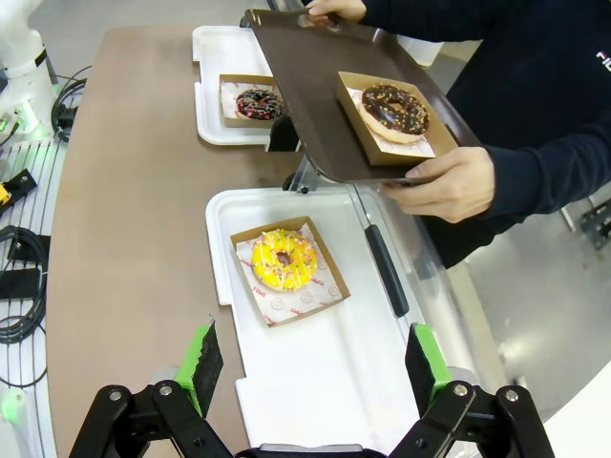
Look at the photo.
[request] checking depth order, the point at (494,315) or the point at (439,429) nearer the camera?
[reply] point at (439,429)
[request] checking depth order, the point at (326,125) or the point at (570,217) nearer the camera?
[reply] point at (326,125)
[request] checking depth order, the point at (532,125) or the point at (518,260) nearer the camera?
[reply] point at (532,125)
